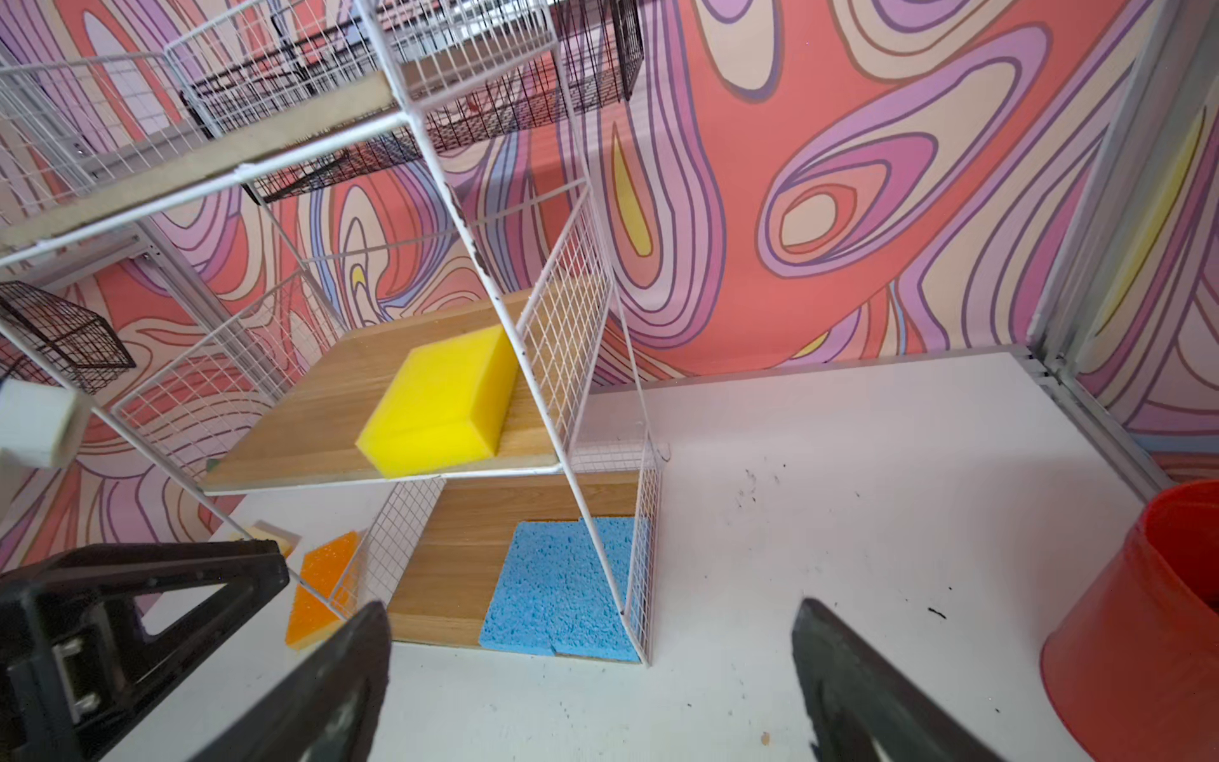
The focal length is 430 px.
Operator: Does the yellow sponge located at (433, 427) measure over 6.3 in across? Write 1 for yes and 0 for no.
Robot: 0
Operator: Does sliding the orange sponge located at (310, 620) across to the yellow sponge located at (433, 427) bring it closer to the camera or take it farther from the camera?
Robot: Closer.
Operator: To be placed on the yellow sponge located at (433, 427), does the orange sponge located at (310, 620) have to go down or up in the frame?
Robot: Up.
